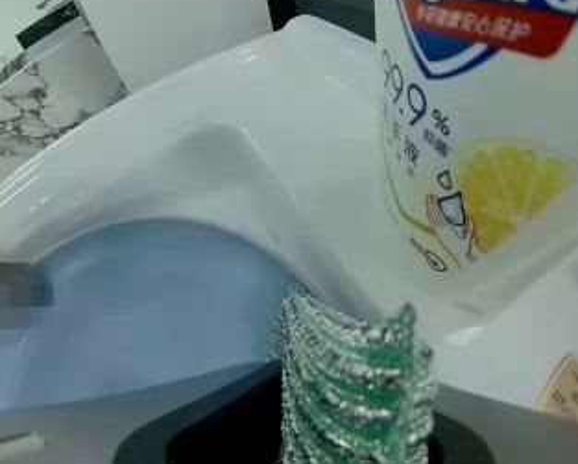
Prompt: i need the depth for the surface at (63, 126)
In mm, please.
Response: 552 millimeters.

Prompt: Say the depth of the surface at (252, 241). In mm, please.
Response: 203 millimeters.

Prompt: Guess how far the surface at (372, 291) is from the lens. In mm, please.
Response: 115 millimeters.

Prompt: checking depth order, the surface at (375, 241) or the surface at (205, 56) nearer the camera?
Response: The surface at (375, 241).

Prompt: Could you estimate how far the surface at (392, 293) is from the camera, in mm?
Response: 112 millimeters.

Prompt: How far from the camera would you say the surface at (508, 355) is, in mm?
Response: 87 millimeters.

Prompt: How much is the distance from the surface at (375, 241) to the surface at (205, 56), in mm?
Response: 396 millimeters.

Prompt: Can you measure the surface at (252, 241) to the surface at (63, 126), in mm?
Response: 674 millimeters.

